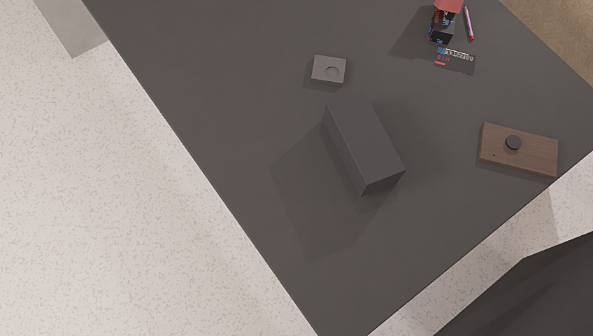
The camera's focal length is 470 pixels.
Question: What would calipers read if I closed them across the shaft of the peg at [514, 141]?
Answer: approx. 3.1 cm

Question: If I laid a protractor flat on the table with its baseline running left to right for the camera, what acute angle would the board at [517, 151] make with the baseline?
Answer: approx. 14°

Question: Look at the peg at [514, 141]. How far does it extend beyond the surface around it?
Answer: approx. 0.7 cm

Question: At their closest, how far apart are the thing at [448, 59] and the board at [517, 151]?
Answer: approx. 11.7 cm

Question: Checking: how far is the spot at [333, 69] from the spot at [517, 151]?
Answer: approx. 40.7 cm

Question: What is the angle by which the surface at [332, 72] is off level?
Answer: approx. 0°

